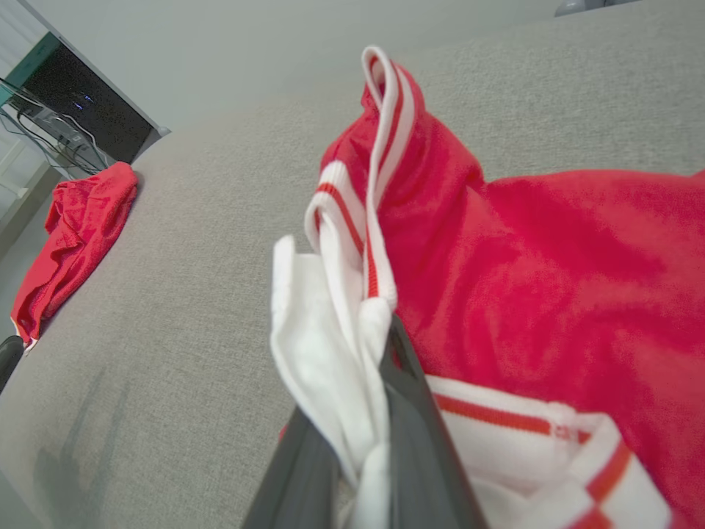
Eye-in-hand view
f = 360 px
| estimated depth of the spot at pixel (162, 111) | 0.953 meters |
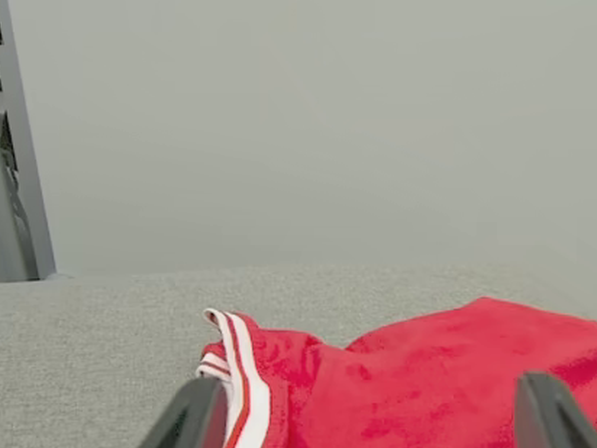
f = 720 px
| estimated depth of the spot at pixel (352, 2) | 0.746 meters |
